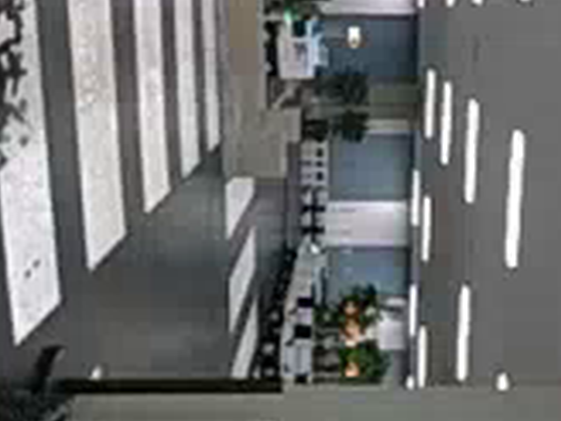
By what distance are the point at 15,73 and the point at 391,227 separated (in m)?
10.28

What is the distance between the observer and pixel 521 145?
6.32 m

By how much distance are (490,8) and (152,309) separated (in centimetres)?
509.9

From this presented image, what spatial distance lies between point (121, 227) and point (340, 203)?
8984 mm

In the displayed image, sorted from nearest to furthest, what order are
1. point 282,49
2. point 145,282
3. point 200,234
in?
point 145,282
point 200,234
point 282,49

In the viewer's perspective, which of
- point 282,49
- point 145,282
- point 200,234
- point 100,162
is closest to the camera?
point 100,162

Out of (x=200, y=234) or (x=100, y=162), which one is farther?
(x=200, y=234)

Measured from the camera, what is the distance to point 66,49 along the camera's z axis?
304.5 centimetres

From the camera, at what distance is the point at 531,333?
5944mm

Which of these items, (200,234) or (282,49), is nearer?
(200,234)

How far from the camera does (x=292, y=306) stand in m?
10.07

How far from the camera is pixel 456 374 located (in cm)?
941.6

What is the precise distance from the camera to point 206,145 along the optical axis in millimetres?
6000

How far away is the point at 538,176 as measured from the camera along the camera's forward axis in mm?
5773

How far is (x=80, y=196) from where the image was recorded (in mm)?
3251

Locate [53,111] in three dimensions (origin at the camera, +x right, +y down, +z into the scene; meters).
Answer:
(-0.865, -0.385, 2.933)

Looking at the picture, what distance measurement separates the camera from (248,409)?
3150 mm

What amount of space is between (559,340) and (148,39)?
3438 mm

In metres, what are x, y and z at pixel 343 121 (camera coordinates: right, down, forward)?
(1.091, -1.510, 12.461)

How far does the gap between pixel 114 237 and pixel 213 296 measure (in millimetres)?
2645

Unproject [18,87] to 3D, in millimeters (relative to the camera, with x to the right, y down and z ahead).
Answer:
(-897, -430, 2645)

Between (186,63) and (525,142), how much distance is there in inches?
116.01
